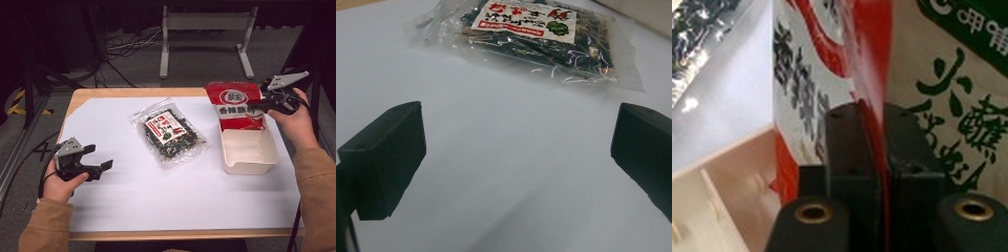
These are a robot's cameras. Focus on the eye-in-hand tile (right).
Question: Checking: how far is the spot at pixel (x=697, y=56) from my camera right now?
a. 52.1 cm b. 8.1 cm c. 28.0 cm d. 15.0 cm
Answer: c

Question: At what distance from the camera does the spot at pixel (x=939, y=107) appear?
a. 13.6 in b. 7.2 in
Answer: b

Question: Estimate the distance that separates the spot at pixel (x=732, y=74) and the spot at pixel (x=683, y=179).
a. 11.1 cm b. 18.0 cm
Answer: a

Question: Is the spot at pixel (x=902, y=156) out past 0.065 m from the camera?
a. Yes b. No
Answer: a

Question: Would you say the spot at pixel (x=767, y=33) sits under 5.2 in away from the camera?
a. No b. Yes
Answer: a

